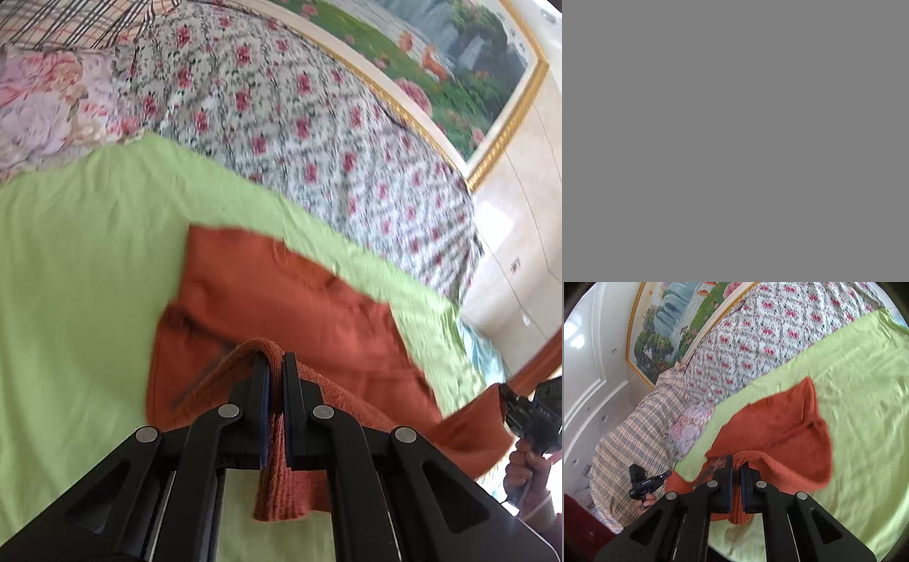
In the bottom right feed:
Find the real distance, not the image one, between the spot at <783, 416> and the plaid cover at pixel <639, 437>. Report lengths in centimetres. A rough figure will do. I get 80 centimetres.
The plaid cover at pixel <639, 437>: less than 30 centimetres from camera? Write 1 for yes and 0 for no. 0
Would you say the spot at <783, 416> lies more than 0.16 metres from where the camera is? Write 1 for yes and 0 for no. 1
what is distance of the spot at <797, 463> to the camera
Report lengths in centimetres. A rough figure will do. Around 21 centimetres.
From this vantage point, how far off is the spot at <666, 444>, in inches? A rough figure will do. I'd say 32 inches.
